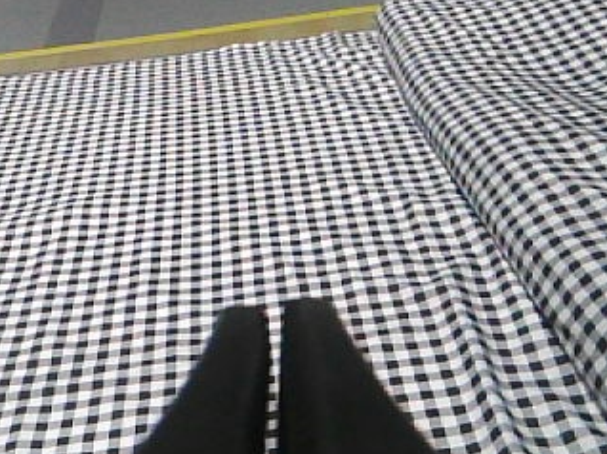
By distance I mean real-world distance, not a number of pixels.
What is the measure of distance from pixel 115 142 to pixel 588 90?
59.1 cm

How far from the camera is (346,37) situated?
1463 millimetres

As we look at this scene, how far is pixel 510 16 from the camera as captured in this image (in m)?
1.263

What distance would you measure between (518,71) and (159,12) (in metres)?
2.388

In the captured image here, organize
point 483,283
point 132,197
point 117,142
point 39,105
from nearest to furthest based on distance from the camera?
point 483,283, point 132,197, point 117,142, point 39,105

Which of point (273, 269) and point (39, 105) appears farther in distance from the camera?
point (39, 105)

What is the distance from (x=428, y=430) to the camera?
0.734 meters

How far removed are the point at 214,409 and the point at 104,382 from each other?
751 mm

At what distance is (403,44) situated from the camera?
1.269 m

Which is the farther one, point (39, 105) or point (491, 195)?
point (39, 105)

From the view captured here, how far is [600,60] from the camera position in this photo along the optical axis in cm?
111.5

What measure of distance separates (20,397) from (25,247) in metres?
0.252

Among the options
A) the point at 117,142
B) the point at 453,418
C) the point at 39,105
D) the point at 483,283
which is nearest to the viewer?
the point at 453,418

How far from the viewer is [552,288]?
0.796 meters

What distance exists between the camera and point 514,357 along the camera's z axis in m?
0.793

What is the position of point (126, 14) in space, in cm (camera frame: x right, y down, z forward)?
(-63.7, -76.5, 333.1)

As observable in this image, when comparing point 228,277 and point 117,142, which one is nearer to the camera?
point 228,277

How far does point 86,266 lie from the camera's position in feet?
3.205

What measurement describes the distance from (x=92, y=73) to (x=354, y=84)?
43.4 centimetres

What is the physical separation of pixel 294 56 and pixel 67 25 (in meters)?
2.109

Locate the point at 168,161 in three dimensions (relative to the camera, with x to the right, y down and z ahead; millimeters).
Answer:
(-166, -81, 1157)

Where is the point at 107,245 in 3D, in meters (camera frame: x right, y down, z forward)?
(-0.208, 0.019, 1.006)

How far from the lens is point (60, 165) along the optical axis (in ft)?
3.895
